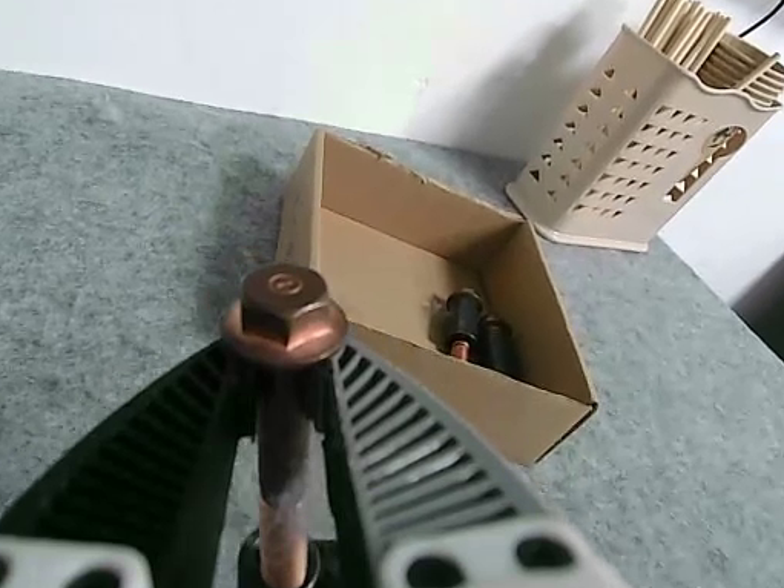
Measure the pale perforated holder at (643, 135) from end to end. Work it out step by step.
Actual size ≈ 15.5 cm
Edges: (573, 243), (695, 76)
Apparent size = √((695 - 573)² + (243 - 76)²) = 207 px
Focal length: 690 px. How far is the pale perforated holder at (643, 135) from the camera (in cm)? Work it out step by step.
Depth = focal length × actual size / apparent size = 690 × 15.5 / 207 = 51.7 cm
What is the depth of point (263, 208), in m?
0.41
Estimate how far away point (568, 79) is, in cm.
60.5
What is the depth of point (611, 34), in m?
0.59
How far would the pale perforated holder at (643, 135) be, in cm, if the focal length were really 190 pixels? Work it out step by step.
Depth = focal length × actual size / apparent size = 190 × 15.5 / 207 = 14.2 cm
